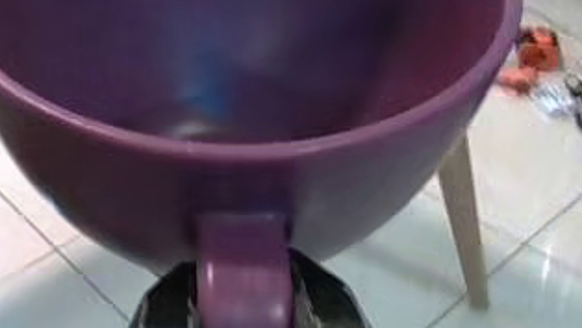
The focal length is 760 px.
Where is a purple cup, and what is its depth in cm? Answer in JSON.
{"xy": [228, 47], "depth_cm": 17.5}
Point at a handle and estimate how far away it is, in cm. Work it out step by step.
Position in the image: (243, 273)
Opposite edges: (201, 320), (291, 320)
Apparent span = 291 - 201 = 90 px
Actual span ≈ 1.1 cm
Distance = focal length × actual span / apparent span = 760 × 1.1 / 90 = 9.3 cm
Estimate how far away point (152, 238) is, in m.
0.11
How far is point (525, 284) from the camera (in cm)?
103.0
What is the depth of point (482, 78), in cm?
9.9
